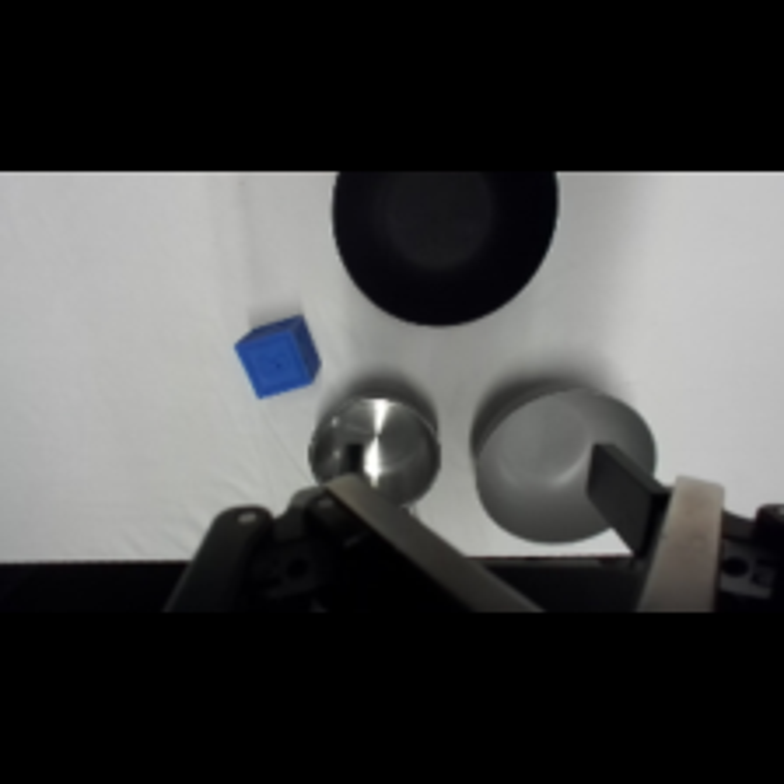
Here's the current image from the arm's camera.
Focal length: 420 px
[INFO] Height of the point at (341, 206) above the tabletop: 0.05 metres
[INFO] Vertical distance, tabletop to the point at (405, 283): 0.02 metres
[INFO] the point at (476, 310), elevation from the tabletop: 0.05 metres
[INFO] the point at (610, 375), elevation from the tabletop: 0.00 metres
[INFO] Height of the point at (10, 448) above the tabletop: 0.00 metres
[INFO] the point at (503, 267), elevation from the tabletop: 0.03 metres
